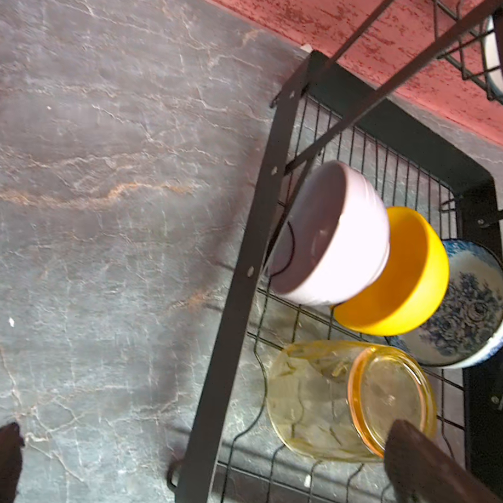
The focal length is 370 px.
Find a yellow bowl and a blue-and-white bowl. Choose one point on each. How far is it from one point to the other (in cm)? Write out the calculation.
Yellow bowl: pixel (399, 302), depth ≈ 28.2 cm
Blue-and-white bowl: pixel (468, 327), depth ≈ 34.8 cm
Difference in the image plane ≈ 10.6 cm
Depth difference = 34.8 − 28.2 = 6.6 cm
Distance = √(difference in the image plane² + depth difference²) = √(10.6² + 6.6²) = 12.5 cm
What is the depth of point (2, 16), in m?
0.337
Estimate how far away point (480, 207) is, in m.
0.448
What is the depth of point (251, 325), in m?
0.333
